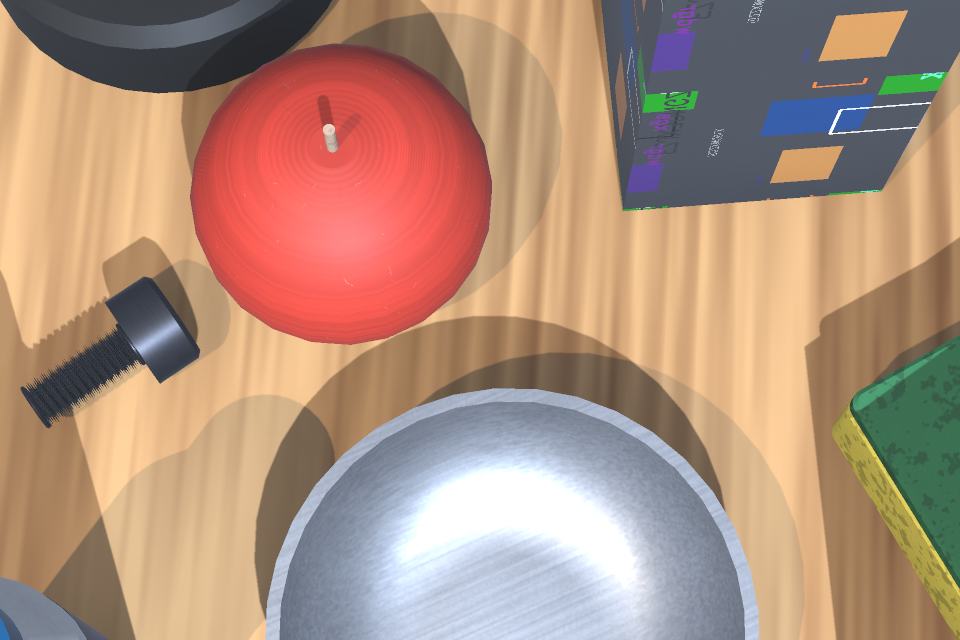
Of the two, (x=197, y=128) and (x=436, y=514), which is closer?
(x=436, y=514)

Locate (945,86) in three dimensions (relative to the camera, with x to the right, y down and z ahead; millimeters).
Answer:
(114, -57, 506)

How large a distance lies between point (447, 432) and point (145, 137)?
0.361 ft

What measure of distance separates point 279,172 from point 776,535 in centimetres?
14.3

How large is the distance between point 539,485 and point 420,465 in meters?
0.03

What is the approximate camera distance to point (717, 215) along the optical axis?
0.50m

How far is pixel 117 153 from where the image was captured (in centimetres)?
50.2

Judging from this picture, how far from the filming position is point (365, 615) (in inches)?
18.30

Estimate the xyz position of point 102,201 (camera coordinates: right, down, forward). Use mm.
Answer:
(-91, -29, 498)

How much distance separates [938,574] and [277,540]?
0.15 m

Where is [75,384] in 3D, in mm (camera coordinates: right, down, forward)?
(-92, 15, 471)

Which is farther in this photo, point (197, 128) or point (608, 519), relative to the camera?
point (197, 128)

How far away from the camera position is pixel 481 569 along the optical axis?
1.542 ft

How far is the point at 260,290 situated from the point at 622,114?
0.10m

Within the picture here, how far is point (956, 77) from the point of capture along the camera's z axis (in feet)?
1.66

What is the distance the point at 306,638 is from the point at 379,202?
0.321ft

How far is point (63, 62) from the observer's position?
50.0 centimetres

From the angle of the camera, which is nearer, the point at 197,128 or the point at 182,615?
the point at 182,615

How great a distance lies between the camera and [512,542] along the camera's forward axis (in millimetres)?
472

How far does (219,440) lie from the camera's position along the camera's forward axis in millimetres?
482

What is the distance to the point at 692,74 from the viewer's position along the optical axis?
416 mm
